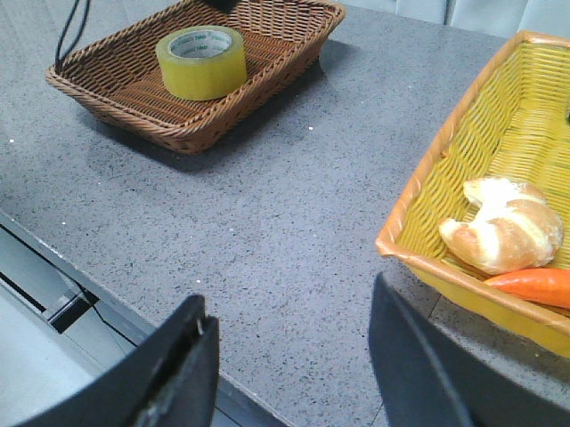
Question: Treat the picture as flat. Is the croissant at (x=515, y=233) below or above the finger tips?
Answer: Above

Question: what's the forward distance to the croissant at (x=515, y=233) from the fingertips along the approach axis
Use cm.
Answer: 20.1

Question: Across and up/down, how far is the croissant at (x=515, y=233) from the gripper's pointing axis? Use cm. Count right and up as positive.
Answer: (+16.7, -6.4)

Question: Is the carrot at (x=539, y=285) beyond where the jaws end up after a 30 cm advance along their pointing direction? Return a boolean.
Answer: False

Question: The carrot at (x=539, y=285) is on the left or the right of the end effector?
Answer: right

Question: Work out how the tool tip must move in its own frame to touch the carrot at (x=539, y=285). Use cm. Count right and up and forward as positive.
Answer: (+17.8, -9.4, +17.7)

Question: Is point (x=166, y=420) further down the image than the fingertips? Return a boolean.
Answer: True

